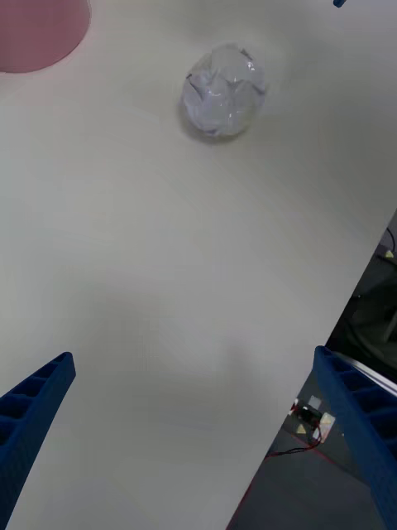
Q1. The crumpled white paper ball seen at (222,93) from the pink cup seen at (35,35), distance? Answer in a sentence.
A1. Between the crumpled white paper ball seen at (222,93) and the pink cup seen at (35,35), the distance is 8.5 inches.

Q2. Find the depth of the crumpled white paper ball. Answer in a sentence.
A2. Looking through the camera, the crumpled white paper ball is about 10.9 inches away.

